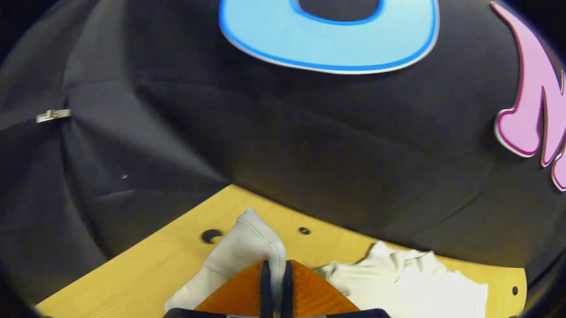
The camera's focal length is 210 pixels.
**Need depth of point [113, 234] from the camera. In inches, please. Return JSON.**
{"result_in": 16.9}

**i need the depth for point [433, 108]
In inches, please. Return JSON.**
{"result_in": 7.8}

**Point [410, 133]: more than 6 inches from the lens or not? Return JSON.**
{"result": true}

**how far apart point [318, 250] and point [254, 311]
In inches, please. Return JSON.**
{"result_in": 12.6}

**In this picture, how far from the camera is point [371, 81]? In inches, please. Return JSON.**
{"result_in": 8.5}

**what is distance of point [180, 162] to the camera
In inches, please. Return JSON.**
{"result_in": 18.7}

